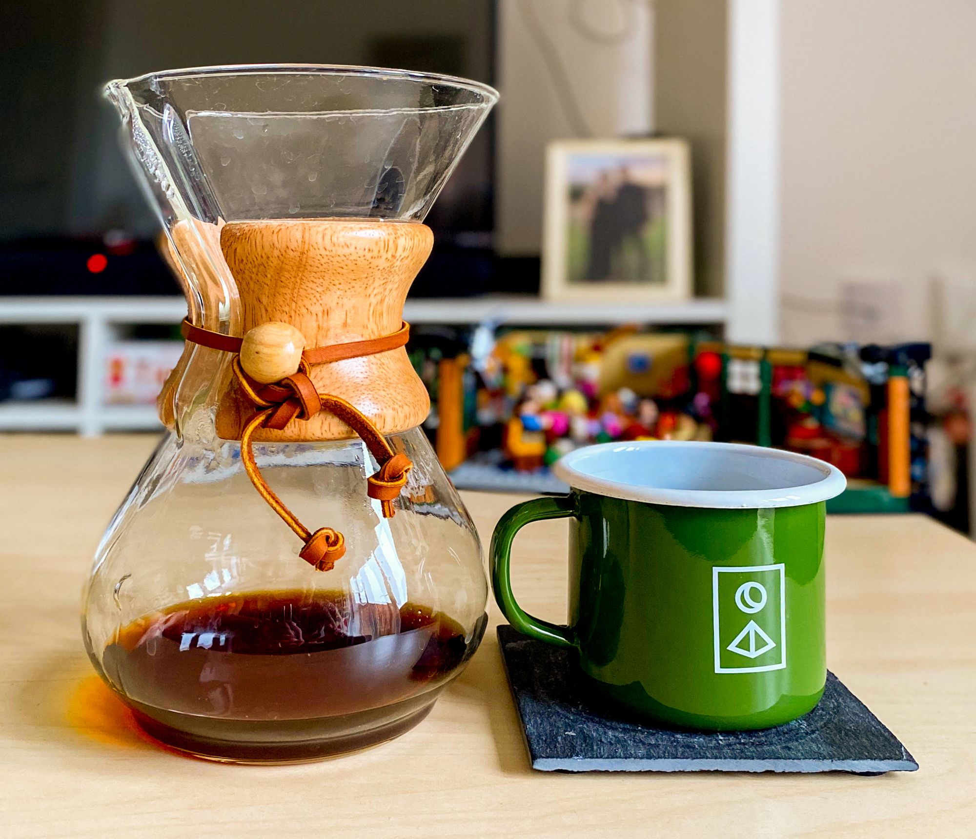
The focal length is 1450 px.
Q1. From where this photo was taken, how far away is the framed photograph at [618, 221]? In metres, please. Just the number.
A1. 1.863

Q2. In this image, is the green enamel mug at [687, 577] narrower than 0.2 m? (Y/N)
A2. Y

Q3. Can I get the width of the wooden bead at [271, 351]? In metres, please. Just the number.
A3. 0.019

Q4. Tell me the distance between the camera and the chemex coffee maker at [293, 421]. In metres, please. Just the number.
A4. 0.433

Q5. How wide should I open the fingers to get around the framed photograph at [618, 221]? In metres, please. Just the number.
A5. 0.187

